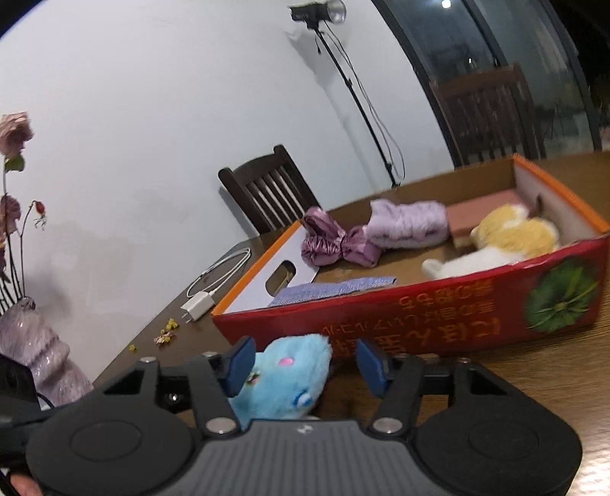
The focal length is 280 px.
In the comparison between the point at <448, 125> and the point at <320, 37>, the closer to the camera is the point at <448, 125>.
The point at <92, 258> and the point at <113, 460> differ in depth, and the closer of them is the point at <113, 460>.
Measured in 3D, the distance from the point at <329, 313> to the point at <448, 125> is 110.1 centimetres.
Between the point at <284, 104> and the point at <329, 313>, the one more in the foreground is the point at <329, 313>.
The distance from the point at <284, 104> to the point at <509, 229> is 137.2 centimetres.
The point at <509, 229> has a depth from the camera of 17.4 centimetres.
Measured point to point, the point at <320, 37> and the point at <113, 460> are 186.0 centimetres apart.
